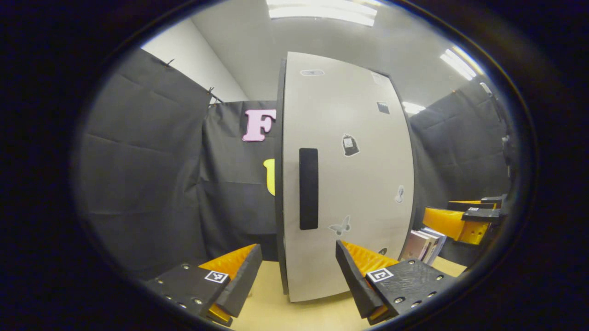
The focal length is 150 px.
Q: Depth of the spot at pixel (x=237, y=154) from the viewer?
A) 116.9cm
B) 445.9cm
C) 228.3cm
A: A) 116.9cm
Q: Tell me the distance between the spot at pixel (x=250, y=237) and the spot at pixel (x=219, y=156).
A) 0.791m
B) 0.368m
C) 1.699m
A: A) 0.791m
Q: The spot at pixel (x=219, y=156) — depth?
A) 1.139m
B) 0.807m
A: A) 1.139m
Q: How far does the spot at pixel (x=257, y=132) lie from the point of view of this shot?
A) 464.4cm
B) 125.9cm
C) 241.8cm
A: B) 125.9cm
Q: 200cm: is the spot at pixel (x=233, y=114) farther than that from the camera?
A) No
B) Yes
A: A) No
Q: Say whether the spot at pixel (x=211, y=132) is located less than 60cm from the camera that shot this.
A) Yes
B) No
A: B) No
